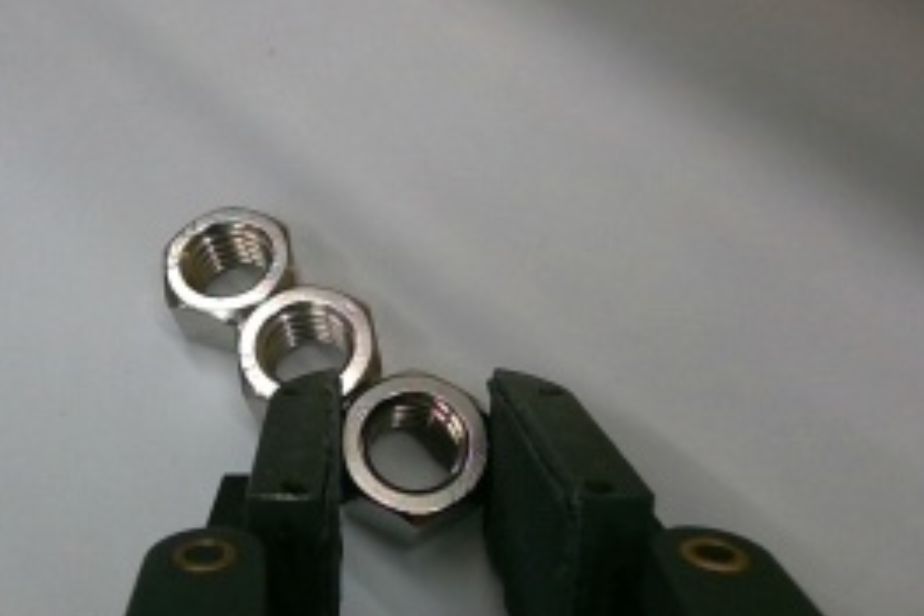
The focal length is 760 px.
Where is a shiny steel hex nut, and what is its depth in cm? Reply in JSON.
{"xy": [309, 313], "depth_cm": 11.8}
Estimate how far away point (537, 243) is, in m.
0.13
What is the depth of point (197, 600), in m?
0.06
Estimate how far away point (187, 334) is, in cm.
12.5
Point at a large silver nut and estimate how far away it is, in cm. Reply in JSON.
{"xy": [232, 239], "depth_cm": 12.8}
